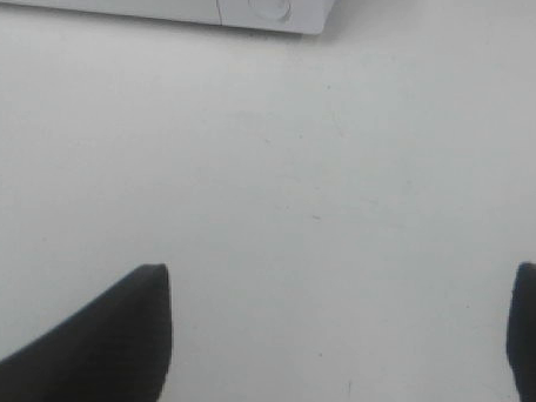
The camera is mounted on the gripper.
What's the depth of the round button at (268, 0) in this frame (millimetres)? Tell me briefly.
Approximately 498 mm.
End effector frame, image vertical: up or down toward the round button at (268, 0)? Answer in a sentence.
Shift up, then it points at the round button at (268, 0).
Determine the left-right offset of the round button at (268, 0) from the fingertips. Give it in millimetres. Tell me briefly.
Something like 52 mm to the left.
